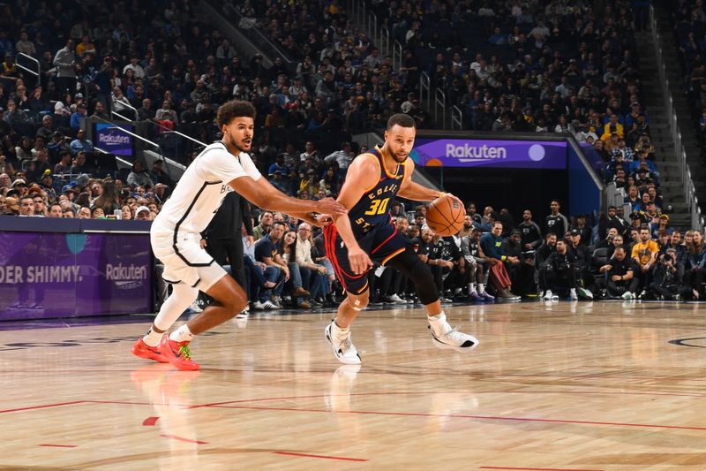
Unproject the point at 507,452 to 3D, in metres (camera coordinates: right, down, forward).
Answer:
(0.67, 0.94, 4.38)

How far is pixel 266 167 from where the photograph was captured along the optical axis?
22.8 meters

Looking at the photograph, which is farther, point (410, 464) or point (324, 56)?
point (324, 56)

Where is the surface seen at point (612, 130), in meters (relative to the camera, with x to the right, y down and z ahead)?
(6.78, -2.75, 26.45)

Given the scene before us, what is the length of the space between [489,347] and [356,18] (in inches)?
929

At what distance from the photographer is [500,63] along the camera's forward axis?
29.6 metres

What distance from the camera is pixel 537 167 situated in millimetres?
25797

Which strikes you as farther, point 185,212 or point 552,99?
point 552,99

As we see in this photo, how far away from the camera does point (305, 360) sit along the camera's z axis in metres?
8.52

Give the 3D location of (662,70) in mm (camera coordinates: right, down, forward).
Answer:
(9260, -4941, 30266)

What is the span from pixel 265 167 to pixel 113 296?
28.6 feet

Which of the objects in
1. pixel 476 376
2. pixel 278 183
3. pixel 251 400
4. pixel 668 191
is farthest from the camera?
pixel 668 191

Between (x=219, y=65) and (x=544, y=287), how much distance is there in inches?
448

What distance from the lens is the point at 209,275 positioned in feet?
25.2

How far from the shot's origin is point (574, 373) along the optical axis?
7508mm

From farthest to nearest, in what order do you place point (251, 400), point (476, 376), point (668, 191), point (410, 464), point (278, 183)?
point (668, 191)
point (278, 183)
point (476, 376)
point (251, 400)
point (410, 464)

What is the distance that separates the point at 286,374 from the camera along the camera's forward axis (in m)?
7.51

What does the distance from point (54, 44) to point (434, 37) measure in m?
11.2

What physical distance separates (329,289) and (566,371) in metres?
9.97

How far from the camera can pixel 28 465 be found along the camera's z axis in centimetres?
420

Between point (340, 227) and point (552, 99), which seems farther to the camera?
point (552, 99)

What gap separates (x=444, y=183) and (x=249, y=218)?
12390mm

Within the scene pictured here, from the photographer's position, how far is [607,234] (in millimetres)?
21297
